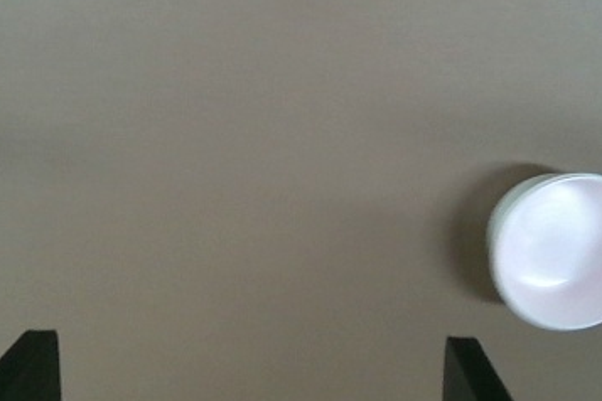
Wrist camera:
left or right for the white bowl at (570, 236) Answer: right
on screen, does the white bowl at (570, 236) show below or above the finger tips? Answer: above
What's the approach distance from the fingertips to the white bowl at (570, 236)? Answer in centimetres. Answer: 34.3
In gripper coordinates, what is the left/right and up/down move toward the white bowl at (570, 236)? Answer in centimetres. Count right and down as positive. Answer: (22.7, 5.4)
